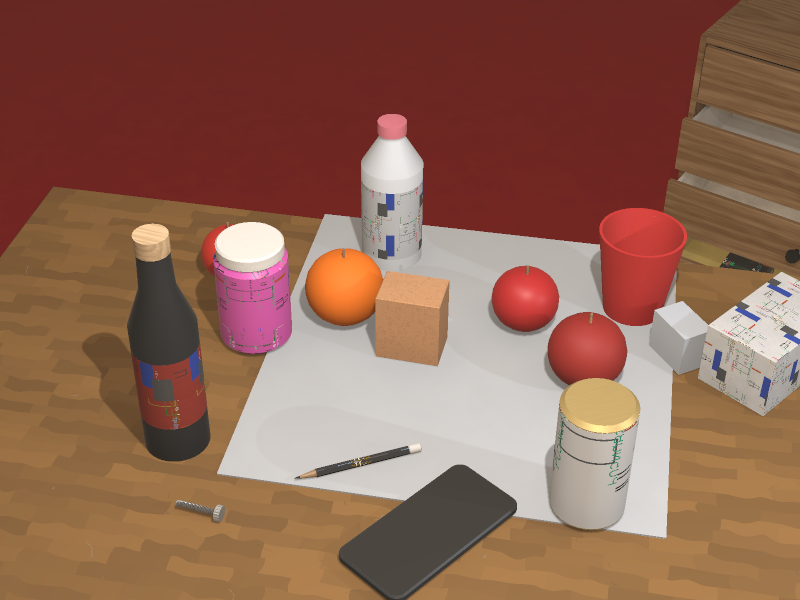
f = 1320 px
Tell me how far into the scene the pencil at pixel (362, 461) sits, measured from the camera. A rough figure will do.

Close to 1.2 m.

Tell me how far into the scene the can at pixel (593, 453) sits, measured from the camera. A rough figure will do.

Close to 1.1 m.

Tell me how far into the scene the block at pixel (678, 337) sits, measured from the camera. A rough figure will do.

Close to 1.3 m.

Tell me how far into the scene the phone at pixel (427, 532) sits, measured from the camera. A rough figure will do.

Close to 1.1 m.

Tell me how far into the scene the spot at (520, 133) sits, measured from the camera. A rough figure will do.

Close to 3.5 m.

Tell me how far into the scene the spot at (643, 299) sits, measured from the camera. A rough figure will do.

Close to 1.3 m.

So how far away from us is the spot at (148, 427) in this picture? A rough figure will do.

The depth is 1.2 m.

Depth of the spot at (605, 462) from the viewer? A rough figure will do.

Close to 1.1 m.

